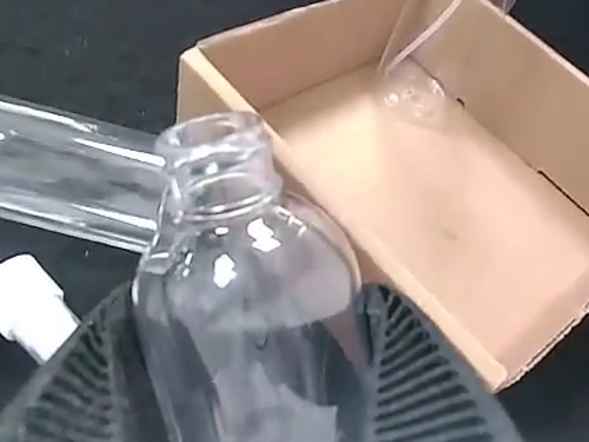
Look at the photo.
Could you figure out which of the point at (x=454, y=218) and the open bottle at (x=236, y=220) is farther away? Probably the point at (x=454, y=218).
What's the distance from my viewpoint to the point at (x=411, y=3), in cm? I'd estimate 28.6 centimeters.
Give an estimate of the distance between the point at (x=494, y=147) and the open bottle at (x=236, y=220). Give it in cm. Looks like 22.2 centimeters.
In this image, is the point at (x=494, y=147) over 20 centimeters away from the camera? yep
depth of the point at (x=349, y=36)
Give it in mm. The point at (x=349, y=36) sits about 302 millimeters away.
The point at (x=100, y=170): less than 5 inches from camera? nope
